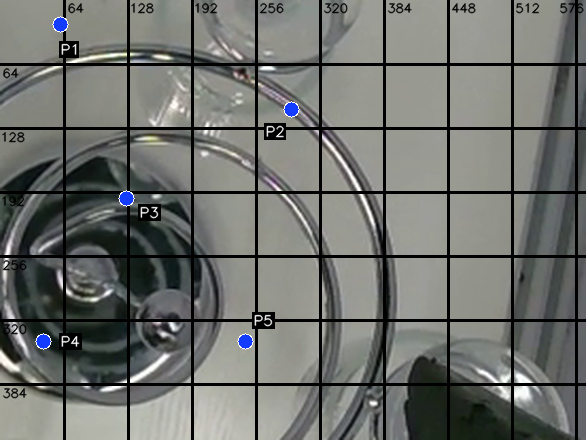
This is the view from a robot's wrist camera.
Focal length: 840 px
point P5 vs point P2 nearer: point P2
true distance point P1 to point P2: 26.3 centimeters
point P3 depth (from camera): 45.9 centimeters
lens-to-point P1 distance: 47.4 centimeters
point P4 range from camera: 44.0 centimeters
